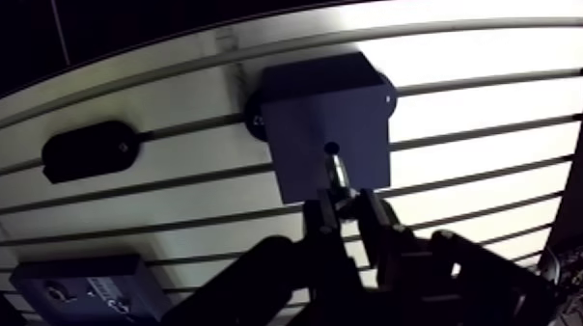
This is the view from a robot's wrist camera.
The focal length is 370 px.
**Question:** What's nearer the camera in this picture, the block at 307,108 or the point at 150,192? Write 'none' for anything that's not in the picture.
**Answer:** Out of the block at 307,108 and the point at 150,192, closest to the camera is the block at 307,108.

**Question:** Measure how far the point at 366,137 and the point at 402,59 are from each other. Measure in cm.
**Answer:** The point at 366,137 and the point at 402,59 are 8.7 centimetres apart.

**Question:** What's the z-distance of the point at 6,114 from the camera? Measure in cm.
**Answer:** The distance from the camera to the point at 6,114 comes out to 27.3 centimetres.

